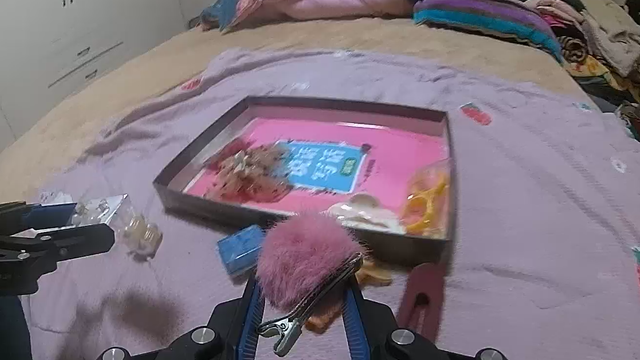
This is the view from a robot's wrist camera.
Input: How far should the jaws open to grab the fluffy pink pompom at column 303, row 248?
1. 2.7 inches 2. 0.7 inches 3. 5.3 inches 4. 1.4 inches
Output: 4
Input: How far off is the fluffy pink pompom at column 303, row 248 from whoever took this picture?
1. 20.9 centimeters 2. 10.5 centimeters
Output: 2
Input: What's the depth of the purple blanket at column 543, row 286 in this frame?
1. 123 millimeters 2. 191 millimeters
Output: 2
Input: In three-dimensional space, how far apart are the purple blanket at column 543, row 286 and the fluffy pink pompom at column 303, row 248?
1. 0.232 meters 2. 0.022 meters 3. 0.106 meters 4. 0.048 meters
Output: 1
